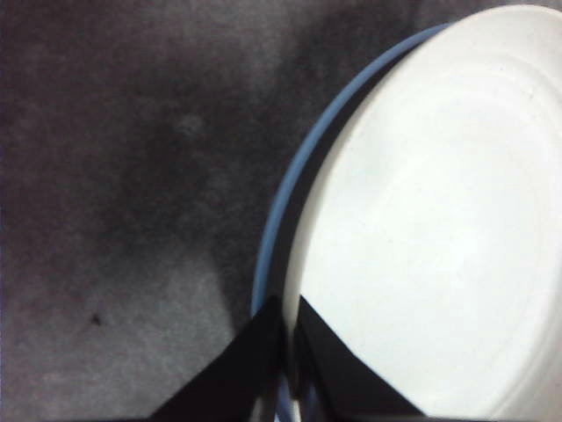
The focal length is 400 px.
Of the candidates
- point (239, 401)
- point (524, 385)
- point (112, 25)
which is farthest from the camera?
point (524, 385)

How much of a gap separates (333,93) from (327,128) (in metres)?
0.045

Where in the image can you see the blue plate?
[285, 202]

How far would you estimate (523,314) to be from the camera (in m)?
0.203

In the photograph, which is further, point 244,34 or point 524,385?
point 524,385

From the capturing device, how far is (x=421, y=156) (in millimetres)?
139

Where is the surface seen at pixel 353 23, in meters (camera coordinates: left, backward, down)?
(-0.025, -0.151, -0.071)

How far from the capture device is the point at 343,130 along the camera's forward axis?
90 millimetres

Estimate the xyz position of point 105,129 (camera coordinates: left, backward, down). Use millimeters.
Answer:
(55, -121, -25)

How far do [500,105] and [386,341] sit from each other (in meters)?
0.100

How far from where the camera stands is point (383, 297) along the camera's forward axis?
0.145m

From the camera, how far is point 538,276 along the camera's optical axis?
20.6 centimetres

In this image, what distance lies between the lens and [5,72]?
108 millimetres

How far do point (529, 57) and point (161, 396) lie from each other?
177mm

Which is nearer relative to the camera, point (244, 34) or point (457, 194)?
point (244, 34)

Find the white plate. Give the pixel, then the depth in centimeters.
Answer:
(430,229), 15.4 centimeters

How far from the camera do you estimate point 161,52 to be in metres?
0.124

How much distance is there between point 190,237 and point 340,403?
0.083 m

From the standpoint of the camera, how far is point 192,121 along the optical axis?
5.17 inches
